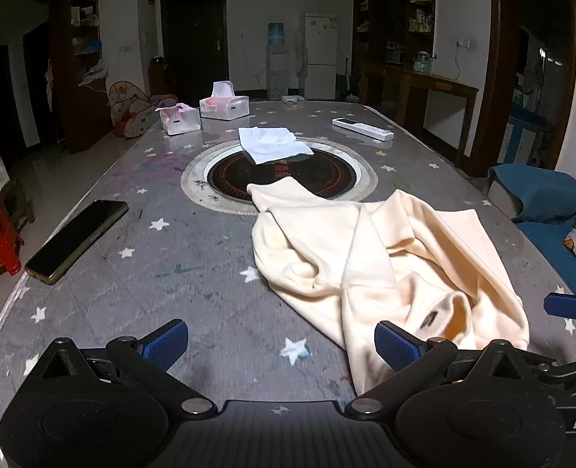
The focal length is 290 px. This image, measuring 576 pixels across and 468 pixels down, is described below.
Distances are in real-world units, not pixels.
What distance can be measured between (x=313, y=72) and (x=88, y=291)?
4.502 m

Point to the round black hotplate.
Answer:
(280, 171)

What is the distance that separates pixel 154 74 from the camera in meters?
3.428

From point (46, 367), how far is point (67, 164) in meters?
3.564

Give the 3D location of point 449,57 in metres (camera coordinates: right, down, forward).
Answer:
(1.501, -1.668, 2.018)

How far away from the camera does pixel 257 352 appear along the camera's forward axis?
0.651 ft

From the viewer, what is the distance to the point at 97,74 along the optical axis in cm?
278.3

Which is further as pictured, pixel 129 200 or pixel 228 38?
pixel 228 38

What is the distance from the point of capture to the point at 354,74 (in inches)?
157.60

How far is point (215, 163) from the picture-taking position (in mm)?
491

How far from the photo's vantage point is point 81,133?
2.730 m

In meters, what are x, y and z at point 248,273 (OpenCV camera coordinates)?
(-0.037, 0.036, 0.267)

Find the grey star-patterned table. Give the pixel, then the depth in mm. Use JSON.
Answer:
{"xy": [186, 274], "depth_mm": 264}

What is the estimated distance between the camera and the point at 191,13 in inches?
133.63

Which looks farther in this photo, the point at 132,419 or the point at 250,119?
the point at 250,119

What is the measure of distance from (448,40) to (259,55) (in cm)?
300.9

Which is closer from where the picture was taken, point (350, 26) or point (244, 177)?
point (244, 177)

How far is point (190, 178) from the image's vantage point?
0.437 meters

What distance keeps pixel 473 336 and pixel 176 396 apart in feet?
0.614
